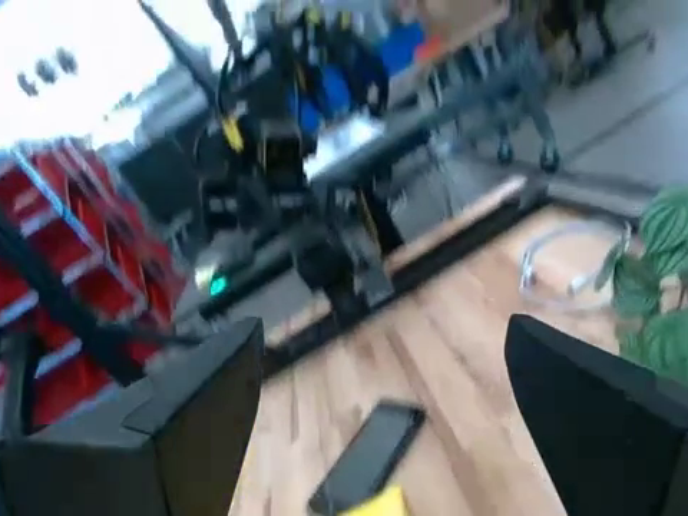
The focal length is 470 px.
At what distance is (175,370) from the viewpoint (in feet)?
0.245

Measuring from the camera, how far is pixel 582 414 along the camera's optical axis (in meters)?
0.077

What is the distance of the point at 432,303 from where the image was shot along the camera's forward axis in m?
0.738

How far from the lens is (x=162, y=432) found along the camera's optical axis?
5.8 cm

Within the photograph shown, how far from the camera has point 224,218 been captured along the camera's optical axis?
552 mm

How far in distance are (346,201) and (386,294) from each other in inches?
11.02

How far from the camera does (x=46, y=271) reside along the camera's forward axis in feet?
2.352

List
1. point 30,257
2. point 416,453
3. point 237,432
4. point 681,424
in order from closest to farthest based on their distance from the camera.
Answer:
point 681,424, point 237,432, point 416,453, point 30,257

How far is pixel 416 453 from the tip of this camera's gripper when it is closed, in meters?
0.425

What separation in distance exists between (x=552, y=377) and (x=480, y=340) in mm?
537

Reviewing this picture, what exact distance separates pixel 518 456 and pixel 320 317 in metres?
0.495

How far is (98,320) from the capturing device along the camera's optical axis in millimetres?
753

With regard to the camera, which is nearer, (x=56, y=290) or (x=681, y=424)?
(x=681, y=424)

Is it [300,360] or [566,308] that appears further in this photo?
[300,360]

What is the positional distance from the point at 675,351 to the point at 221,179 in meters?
0.457

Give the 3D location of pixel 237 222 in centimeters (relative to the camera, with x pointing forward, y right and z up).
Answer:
(55.7, -12.7, 4.2)

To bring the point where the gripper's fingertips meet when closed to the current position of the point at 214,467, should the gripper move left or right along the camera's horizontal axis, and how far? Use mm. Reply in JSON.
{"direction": "left", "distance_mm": 32}

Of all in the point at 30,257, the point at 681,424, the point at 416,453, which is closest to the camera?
the point at 681,424

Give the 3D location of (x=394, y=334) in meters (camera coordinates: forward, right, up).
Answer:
(0.715, 0.078, -0.118)

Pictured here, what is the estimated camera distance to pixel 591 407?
0.075 metres

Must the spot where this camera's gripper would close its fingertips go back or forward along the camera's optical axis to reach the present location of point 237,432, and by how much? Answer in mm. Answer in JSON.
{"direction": "back", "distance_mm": 23}

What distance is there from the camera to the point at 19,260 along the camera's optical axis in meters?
0.693

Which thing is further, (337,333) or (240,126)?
(337,333)

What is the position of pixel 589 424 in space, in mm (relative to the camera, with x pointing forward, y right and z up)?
(75, 40, -27)

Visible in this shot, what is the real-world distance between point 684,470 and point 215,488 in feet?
0.222

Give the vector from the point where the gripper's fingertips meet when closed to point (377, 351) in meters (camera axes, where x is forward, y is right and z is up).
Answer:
(0.590, 0.039, -0.122)
